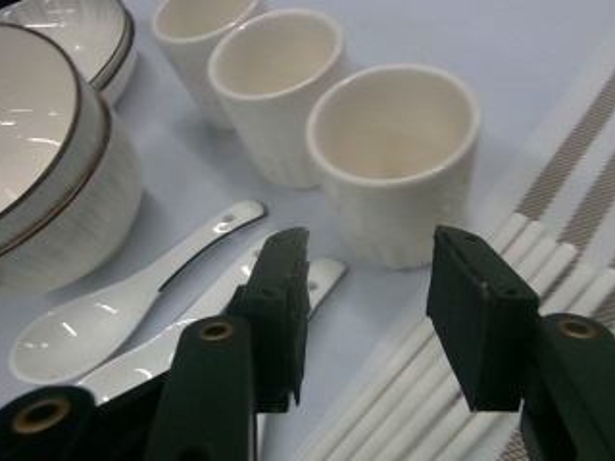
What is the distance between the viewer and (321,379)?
0.176 m

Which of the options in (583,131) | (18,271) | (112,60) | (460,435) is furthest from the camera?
(112,60)

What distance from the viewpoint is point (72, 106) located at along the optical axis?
0.577ft

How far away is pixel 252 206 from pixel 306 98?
0.236ft

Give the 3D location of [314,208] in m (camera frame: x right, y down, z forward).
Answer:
(0.004, -0.012, 0.223)

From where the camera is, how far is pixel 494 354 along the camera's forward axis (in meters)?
0.073

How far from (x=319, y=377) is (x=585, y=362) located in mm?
129

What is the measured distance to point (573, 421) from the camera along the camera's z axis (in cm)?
5.4

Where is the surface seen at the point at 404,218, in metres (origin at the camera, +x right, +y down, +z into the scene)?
(0.036, -0.005, 0.152)

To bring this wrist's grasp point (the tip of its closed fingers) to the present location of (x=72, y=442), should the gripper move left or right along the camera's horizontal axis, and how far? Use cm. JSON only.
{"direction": "left", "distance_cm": 4.5}

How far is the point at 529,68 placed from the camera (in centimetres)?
23.7

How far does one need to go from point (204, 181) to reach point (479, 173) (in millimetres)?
156

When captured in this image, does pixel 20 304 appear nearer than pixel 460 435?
No

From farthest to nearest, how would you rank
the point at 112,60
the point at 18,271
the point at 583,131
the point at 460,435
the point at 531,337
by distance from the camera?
the point at 112,60
the point at 583,131
the point at 18,271
the point at 460,435
the point at 531,337

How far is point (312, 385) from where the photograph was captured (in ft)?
0.576

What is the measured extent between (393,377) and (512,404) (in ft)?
0.303

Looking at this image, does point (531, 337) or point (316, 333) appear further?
point (316, 333)

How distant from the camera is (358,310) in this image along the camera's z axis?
0.613ft

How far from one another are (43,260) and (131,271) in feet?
0.173

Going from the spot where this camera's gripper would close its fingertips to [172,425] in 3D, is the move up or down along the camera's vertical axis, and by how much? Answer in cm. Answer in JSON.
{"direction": "down", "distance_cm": 1.8}

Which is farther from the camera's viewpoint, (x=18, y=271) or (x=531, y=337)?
(x=18, y=271)

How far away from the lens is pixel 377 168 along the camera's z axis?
0.671 ft

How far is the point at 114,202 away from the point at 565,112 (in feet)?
0.767

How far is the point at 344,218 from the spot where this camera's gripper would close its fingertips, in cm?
5.9

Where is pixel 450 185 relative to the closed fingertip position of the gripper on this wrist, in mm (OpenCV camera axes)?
(35, -22, 32)

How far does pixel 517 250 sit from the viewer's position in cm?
17.6

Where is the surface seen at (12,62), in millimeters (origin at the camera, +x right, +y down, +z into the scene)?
(-128, -73, 189)
